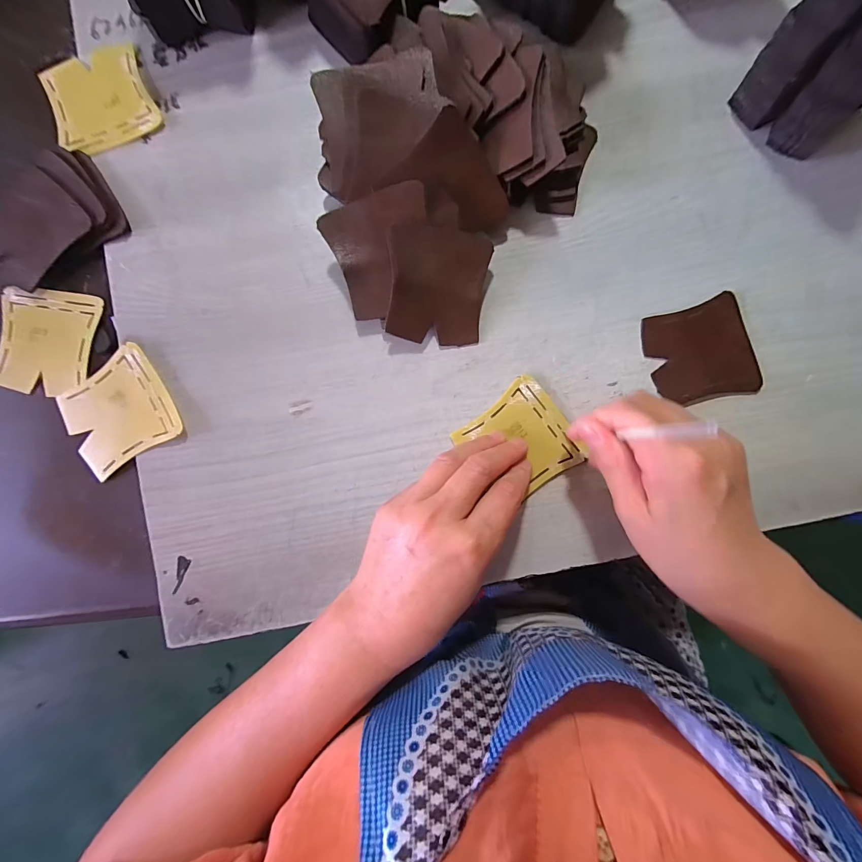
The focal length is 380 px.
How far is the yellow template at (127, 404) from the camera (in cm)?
27.8
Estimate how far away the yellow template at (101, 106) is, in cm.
29.3
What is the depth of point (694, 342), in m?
0.280
